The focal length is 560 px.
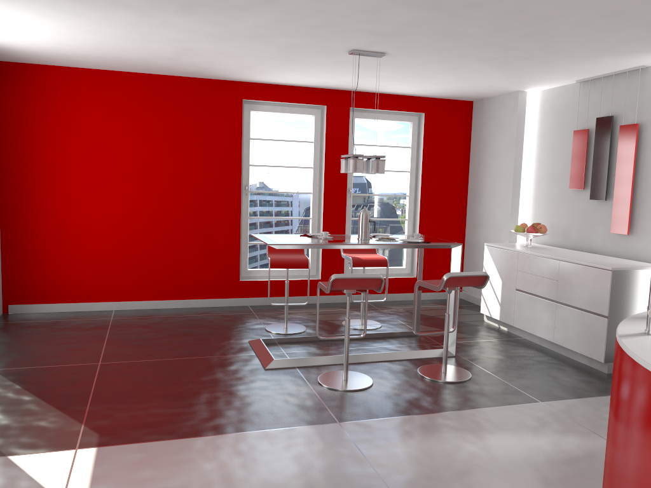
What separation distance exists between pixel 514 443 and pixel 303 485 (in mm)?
1324

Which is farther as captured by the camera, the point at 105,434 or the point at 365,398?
the point at 365,398

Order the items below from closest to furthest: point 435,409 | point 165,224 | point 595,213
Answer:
point 435,409 → point 595,213 → point 165,224

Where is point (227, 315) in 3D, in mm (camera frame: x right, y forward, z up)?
(-1072, 6195, -786)

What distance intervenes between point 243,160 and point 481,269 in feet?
10.7

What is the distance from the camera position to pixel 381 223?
725 cm

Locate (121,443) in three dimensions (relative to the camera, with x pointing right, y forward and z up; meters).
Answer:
(-1.14, 3.14, -1.11)

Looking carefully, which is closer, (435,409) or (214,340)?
(435,409)

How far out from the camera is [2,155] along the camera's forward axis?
5.79m

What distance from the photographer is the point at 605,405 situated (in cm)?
395

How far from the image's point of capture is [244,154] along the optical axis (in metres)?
6.62

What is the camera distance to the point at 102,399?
3.74 meters

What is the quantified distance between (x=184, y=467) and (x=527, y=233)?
4211 millimetres

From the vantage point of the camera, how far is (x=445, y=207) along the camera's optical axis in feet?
24.2

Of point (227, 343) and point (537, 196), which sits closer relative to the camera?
point (227, 343)

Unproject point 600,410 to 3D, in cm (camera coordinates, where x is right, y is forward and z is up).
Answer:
(187, 384, -114)

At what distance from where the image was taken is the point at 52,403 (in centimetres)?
367

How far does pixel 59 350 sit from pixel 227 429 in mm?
2188

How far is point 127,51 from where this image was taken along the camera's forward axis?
508 cm

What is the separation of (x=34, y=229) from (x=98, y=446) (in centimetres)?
361

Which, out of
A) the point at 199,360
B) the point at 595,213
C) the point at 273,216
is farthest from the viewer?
the point at 273,216

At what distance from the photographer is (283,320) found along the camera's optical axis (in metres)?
6.05

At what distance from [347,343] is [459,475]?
1.47 meters
